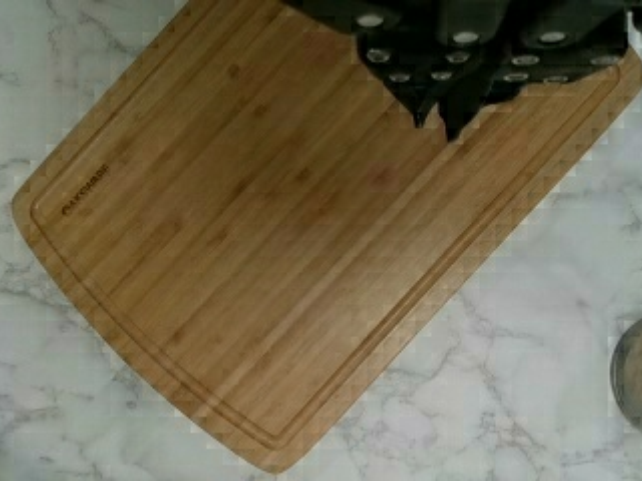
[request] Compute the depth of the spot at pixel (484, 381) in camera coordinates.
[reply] 18.3 inches
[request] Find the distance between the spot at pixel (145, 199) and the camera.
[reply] 18.9 inches
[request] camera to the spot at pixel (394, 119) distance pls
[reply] 18.5 inches
